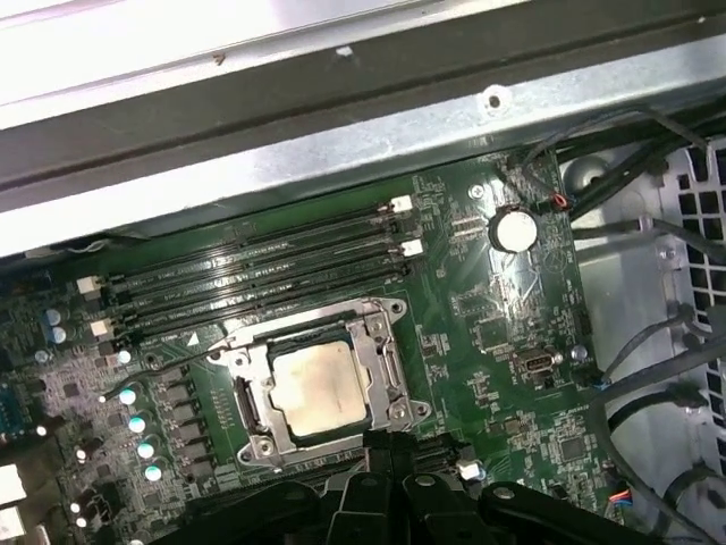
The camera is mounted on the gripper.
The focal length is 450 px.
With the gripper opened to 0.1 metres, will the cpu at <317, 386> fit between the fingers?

yes

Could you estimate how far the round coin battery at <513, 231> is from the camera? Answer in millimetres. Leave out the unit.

224

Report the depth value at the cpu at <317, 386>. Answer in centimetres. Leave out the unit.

22.5

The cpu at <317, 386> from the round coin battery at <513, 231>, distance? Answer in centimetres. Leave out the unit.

12.5

